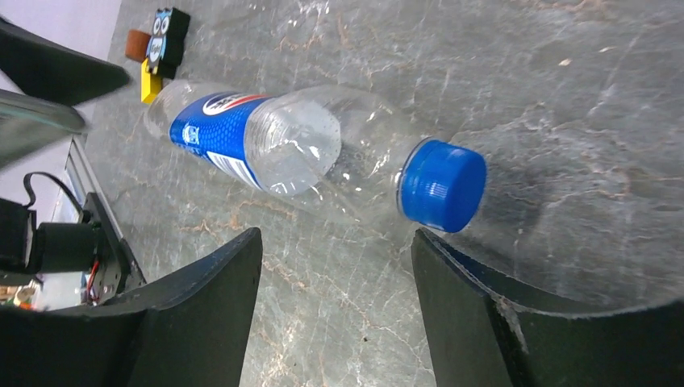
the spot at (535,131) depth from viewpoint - 137 millimeters.
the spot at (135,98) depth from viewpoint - 445 millimeters.
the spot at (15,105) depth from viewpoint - 186 millimeters.
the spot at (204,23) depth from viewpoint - 336 millimeters.
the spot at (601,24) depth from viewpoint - 126 millimeters.
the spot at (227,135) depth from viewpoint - 162 millimeters.
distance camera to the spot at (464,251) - 150 millimeters.
